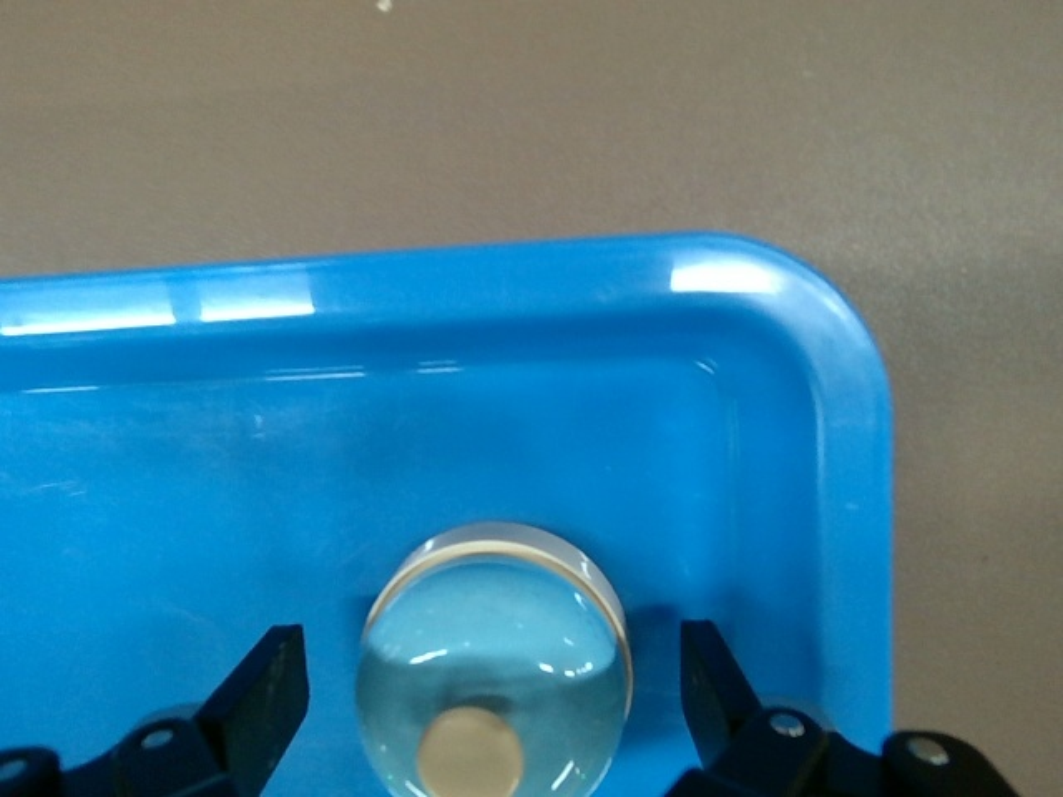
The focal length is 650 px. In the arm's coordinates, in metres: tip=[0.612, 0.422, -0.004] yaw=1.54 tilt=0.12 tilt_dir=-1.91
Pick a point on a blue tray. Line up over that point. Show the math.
Blue tray: at (235, 439)
Going straight down, the gripper lands at: (492, 634)
Offset right in the image ≈ -0.063 m
Offset up in the image ≈ 0.051 m
Image right, in the arm's axes = (cos(yaw), sin(yaw)) = (cos(1.54), sin(1.54)) = (0.031, 1.000)
Image up, in the arm's axes = (-sin(yaw), cos(yaw)) = (-1.000, 0.031)
Move = offset right × image right + offset up × image up = -0.063 × (0.031, 1.000) + 0.051 × (-1.000, 0.031) = (-0.053, -0.061) m
Goal = tip + move = (0.612, 0.422) + (-0.053, -0.061) = (0.559, 0.361) m
Length of the move = √((-0.053)² + (-0.061)²) = 0.081 m
Lined up to begin with (within 0.02 m)? 0.081 ≥ 0.02, so no
